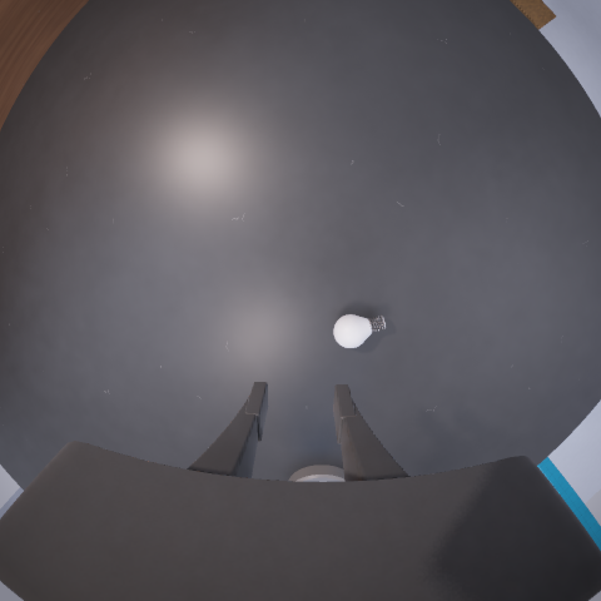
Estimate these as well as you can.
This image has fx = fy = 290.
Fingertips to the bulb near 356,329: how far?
Roughly 14.0 cm
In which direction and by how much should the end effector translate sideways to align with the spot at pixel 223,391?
Left 8.9 cm
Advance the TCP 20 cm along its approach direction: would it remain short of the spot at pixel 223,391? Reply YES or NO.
NO
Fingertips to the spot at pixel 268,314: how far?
Roughly 16.7 cm
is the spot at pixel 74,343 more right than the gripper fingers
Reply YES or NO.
NO
